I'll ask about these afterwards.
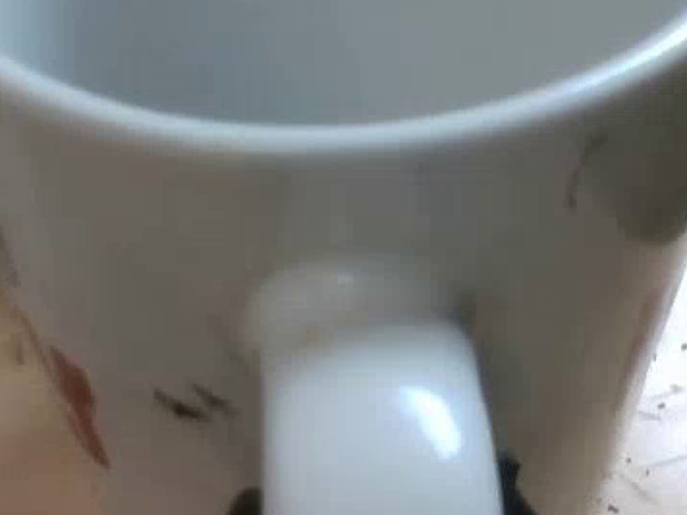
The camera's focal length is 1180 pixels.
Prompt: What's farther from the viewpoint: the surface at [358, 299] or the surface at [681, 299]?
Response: surface at [681, 299]

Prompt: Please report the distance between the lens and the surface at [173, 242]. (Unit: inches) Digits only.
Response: 3.6

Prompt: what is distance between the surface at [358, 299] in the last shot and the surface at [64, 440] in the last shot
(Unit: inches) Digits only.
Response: 3.9

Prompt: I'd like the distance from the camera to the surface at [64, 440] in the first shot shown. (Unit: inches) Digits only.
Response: 7.0

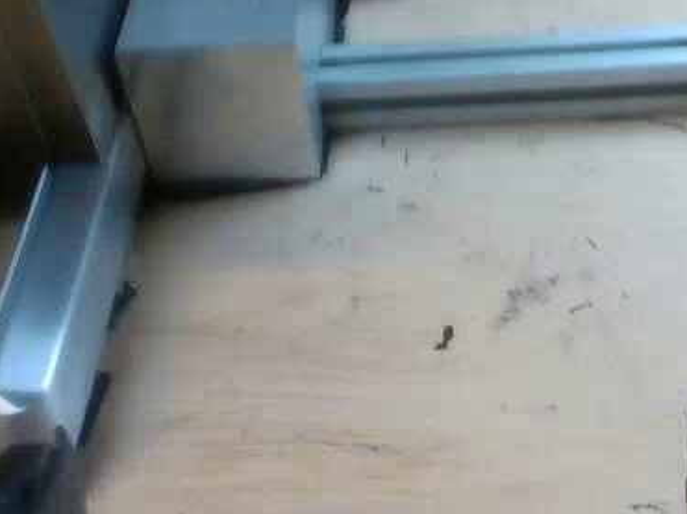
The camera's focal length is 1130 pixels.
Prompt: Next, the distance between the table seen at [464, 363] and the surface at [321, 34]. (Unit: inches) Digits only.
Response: 7.6

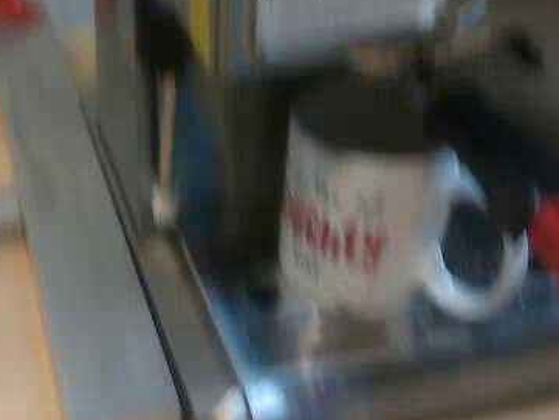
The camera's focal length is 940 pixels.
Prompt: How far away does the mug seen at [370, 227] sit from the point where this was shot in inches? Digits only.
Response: 16.8

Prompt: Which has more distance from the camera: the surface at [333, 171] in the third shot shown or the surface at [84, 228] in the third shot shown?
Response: surface at [84, 228] in the third shot shown

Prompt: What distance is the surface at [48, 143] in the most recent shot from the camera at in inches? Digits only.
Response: 22.4

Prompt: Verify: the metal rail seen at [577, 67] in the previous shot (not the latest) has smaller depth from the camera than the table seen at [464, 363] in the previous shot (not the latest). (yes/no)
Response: no

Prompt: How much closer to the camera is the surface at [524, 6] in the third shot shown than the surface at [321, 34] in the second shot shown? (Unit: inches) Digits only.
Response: 8.0

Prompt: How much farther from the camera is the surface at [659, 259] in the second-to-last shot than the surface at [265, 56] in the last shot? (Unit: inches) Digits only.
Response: 5.8

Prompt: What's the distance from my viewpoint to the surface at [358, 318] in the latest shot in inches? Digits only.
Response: 18.1

